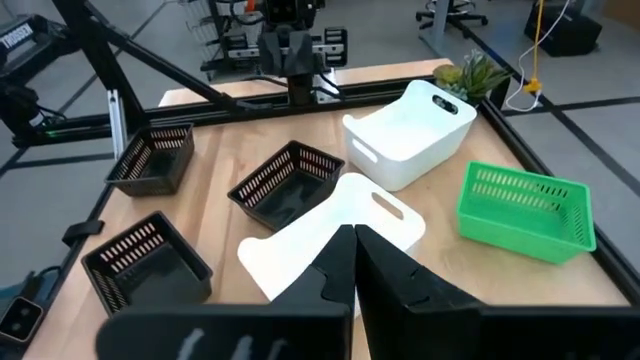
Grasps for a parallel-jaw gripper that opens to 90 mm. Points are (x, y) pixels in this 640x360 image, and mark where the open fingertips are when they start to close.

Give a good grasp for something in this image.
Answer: [[177, 260], [198, 245]]

